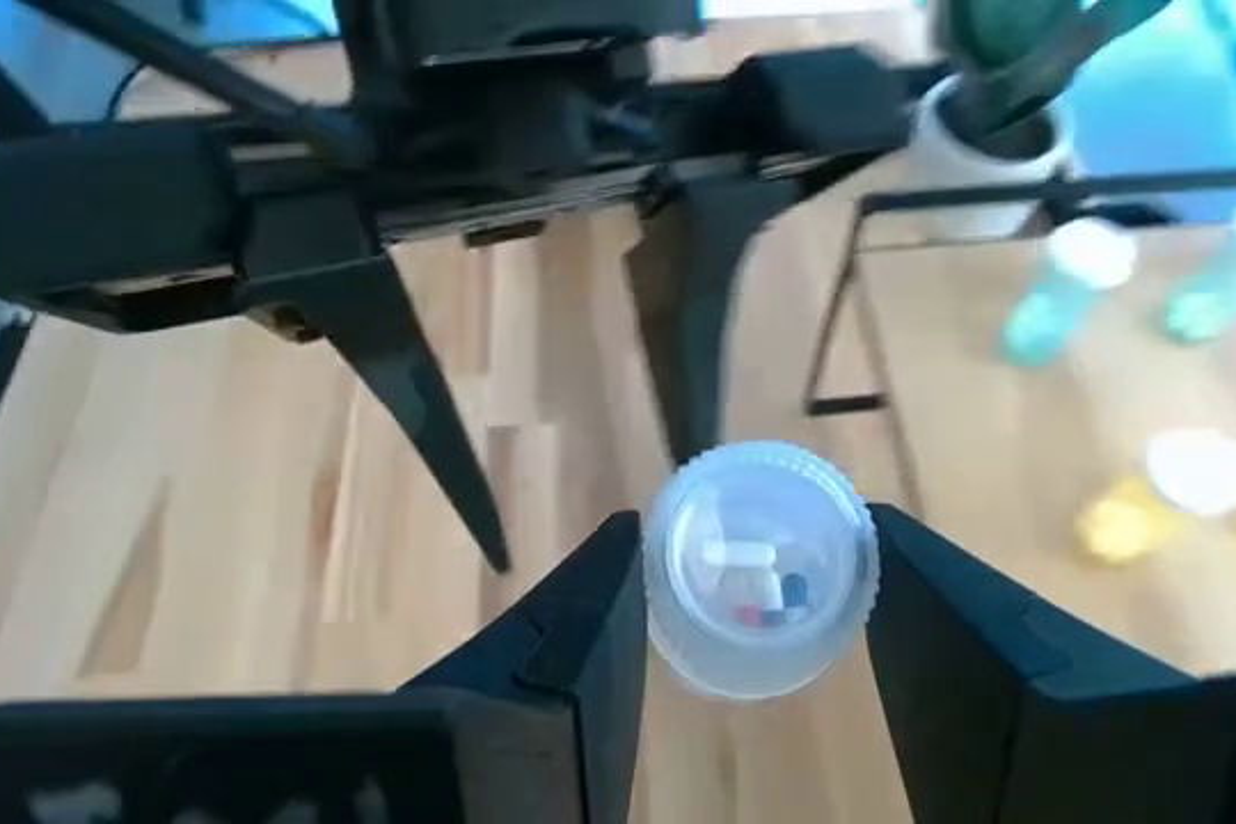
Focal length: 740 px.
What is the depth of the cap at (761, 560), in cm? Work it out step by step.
Real size ≈ 3.5 cm
Opposite edges: (761, 442), (761, 696)
Apparent size = 696 - 442 = 254 px
Distance from the camera = focal length · real size / apparent size = 740 · 3.5 / 254 = 10.2 cm
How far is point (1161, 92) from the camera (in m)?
1.871
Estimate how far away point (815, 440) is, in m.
0.458
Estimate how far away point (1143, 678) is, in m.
0.060
